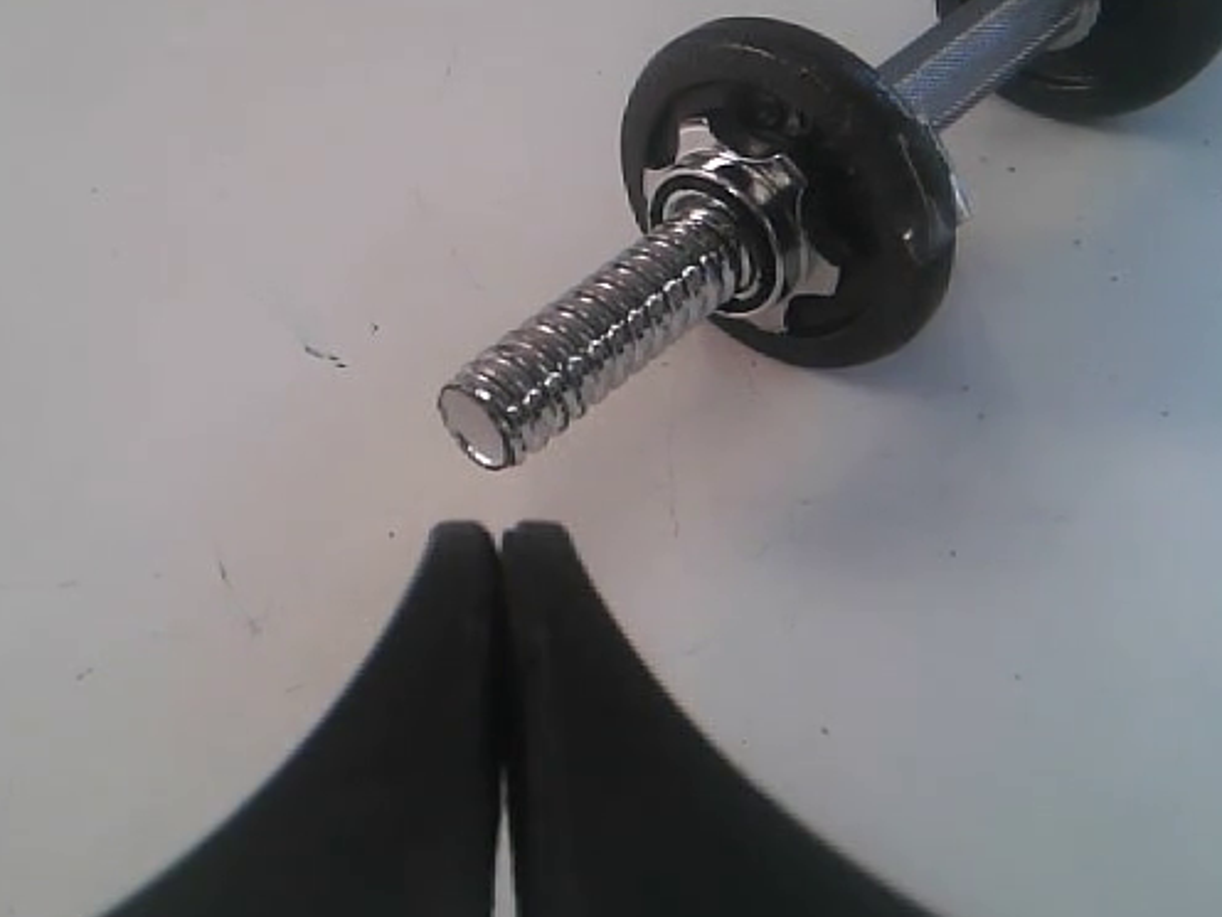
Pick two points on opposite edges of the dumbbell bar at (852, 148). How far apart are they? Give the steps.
Real size ≈ 7.2 cm
Opposite edges: (774, 20), (942, 296)
Size in the image = √((942 − 774)² + (296 − 20)²) = 323 px
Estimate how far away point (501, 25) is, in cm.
44.5
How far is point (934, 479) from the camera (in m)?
0.285
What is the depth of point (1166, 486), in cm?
28.2
